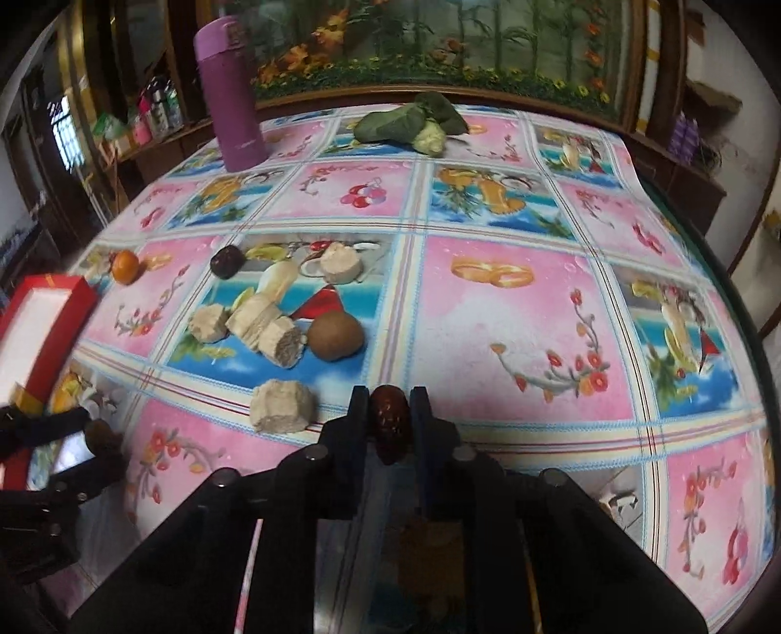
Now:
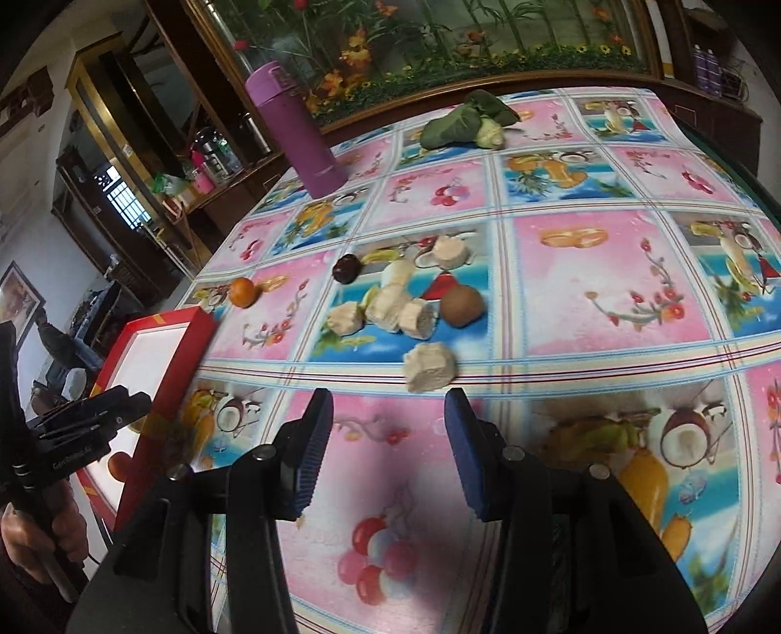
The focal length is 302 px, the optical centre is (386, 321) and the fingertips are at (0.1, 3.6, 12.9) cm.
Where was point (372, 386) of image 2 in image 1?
[223, 412]
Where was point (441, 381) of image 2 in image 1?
[293, 427]
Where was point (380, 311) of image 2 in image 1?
[240, 325]
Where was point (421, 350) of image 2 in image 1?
[270, 389]
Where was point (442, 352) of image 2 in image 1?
[296, 395]
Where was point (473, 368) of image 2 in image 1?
[334, 416]
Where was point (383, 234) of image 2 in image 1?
[279, 227]
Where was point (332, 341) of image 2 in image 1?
[192, 347]
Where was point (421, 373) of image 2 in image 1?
[267, 418]
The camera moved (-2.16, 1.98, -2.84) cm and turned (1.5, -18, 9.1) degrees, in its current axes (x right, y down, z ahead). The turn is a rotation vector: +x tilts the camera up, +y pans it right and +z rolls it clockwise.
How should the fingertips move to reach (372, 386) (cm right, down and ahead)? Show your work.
Same point in image 1: (223, 412)
Lens distortion: too large to triangulate
Estimated depth: about 17.2 cm
Right of the camera = (x - centre x) * depth / focal length = (372 - 386) * 17.2 / 302 = -0.8 cm
Down from the camera = (y - centre y) * depth / focal length = (386 - 321) * 17.2 / 302 = 3.7 cm
From the fingertips = (right, down, depth) - fingertips = (-0.8, 3.7, 17.2) - (0.1, 3.6, 12.9) = (-0.9, 0.1, 4.3) cm
Between the fingers? no
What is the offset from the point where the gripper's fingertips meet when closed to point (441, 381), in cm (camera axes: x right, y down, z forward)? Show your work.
Same point in image 1: (293, 427)
Lens distortion: too large to triangulate
Estimated depth: about 14.9 cm
Right of the camera = (x - centre x) * depth / focal length = (441 - 386) * 14.9 / 302 = 2.7 cm
Down from the camera = (y - centre y) * depth / focal length = (381 - 321) * 14.9 / 302 = 3.0 cm
From the fingertips = (right, down, depth) - fingertips = (2.7, 3.0, 14.9) - (0.1, 3.6, 12.9) = (2.6, -0.6, 2.0) cm
Between the fingers? no
